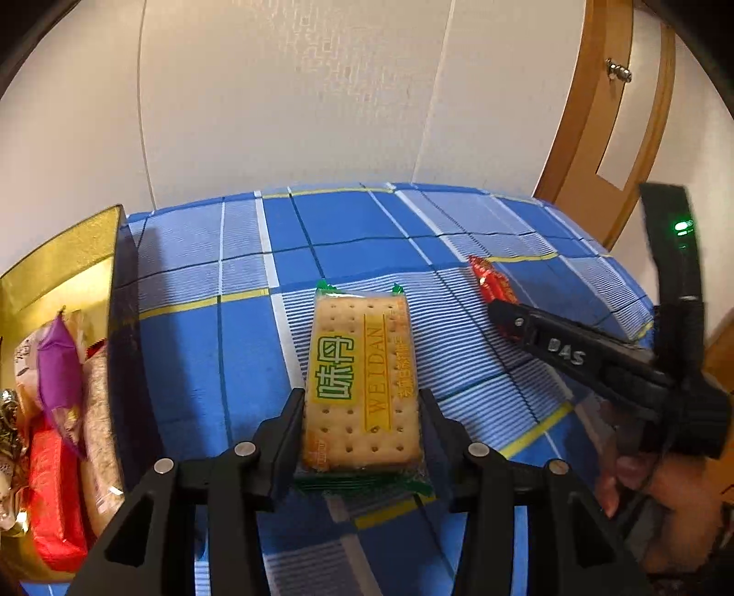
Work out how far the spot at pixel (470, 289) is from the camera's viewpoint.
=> About 21.5 centimeters
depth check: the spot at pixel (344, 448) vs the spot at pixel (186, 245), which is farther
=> The spot at pixel (186, 245)
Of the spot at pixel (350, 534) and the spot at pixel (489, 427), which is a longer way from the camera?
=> The spot at pixel (489, 427)
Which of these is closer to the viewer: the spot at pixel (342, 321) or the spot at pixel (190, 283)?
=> The spot at pixel (342, 321)
